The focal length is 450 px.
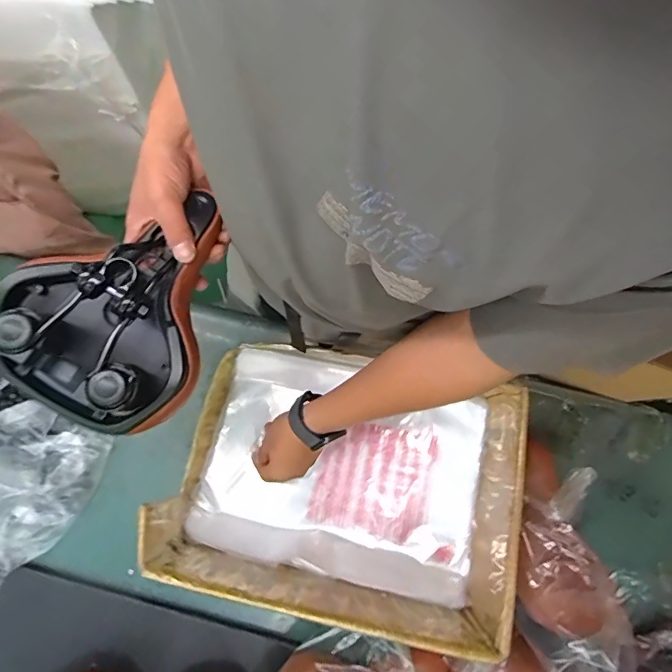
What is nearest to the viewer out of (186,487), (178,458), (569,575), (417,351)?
(417,351)

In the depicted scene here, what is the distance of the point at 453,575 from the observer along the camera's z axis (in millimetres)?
649

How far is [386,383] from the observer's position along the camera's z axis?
0.483m

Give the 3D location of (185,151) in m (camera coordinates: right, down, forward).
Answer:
(-0.150, -0.186, 0.454)

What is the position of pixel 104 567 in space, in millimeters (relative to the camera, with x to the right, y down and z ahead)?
(-347, 348, 732)

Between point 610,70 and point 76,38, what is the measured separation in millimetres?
1118

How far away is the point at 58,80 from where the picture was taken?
0.989m

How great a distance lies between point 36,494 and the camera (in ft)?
2.265

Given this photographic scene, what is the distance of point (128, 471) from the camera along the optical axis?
73.3cm

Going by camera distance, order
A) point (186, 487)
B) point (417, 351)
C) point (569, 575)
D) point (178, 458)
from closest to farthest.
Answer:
1. point (417, 351)
2. point (569, 575)
3. point (186, 487)
4. point (178, 458)

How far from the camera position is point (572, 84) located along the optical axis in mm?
161

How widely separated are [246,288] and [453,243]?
1.701 feet

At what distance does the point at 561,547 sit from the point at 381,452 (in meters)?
0.265

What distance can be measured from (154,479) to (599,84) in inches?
29.76

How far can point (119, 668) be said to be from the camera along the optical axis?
697 mm

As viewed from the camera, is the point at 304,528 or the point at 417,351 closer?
the point at 417,351

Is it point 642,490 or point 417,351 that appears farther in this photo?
point 642,490

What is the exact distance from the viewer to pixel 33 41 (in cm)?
96.5

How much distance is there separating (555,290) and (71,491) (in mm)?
758

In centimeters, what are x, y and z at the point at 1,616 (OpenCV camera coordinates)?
(-47.9, 40.1, 71.1)

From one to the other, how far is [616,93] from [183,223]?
1.237 ft

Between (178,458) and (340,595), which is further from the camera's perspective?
(178,458)

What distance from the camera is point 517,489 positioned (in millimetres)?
514
